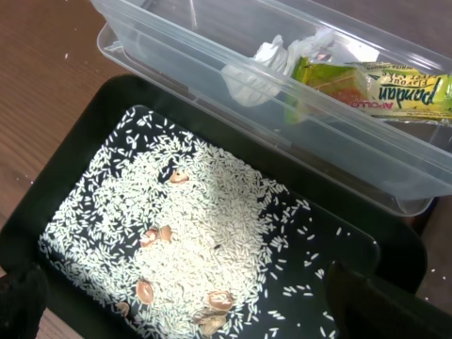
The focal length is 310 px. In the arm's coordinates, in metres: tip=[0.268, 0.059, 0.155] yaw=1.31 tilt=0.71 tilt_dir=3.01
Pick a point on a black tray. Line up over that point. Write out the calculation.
Black tray: pixel (341, 208)
Going straight down, the gripper lands at: (203, 259)
Offset right in the image ≈ 0.108 m
Offset up in the image ≈ 0.039 m
Image right, in the arm's axes = (cos(yaw), sin(yaw)) = (cos(1.31), sin(1.31)) = (0.258, 0.966)
Image up, in the arm's axes = (-sin(yaw), cos(yaw)) = (-0.966, 0.258)
Move = offset right × image right + offset up × image up = 0.108 × (0.258, 0.966) + 0.039 × (-0.966, 0.258) = (-0.010, 0.114) m
New position = tip + move = (0.268, 0.059) + (-0.010, 0.114) = (0.258, 0.173) m
Distance to move = √((-0.010)² + 0.114²) = 0.114 m
Lined up before moving (within 0.02 m)? 0.114 ≥ 0.02, so no
